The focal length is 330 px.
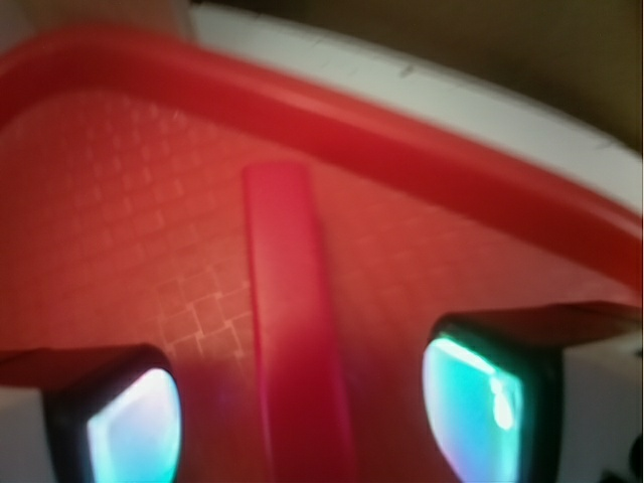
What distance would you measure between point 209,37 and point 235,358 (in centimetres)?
12.6

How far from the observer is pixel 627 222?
0.093 meters

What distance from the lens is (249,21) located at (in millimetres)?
136

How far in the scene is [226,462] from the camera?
86 millimetres

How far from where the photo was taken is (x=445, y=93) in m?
0.128

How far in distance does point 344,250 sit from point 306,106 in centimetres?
4.5

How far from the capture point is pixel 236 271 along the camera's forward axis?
10.2cm

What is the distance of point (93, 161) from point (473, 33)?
14.8 cm

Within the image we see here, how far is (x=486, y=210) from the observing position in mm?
104

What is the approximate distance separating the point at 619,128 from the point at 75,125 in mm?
216

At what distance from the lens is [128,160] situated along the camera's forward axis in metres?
0.111

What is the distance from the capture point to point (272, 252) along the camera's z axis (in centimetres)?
8.0

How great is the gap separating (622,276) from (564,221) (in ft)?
0.107

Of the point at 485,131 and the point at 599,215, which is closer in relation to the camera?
the point at 599,215

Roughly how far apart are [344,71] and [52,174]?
11.4 centimetres

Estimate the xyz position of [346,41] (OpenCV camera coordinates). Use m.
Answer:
(0.017, -0.085, 0.134)

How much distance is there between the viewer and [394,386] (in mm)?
92

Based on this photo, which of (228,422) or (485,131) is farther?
(485,131)

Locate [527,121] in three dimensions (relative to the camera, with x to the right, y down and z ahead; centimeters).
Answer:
(8.8, -5.0, 12.6)

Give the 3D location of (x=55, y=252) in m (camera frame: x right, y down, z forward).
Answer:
(-0.080, 0.002, 0.101)
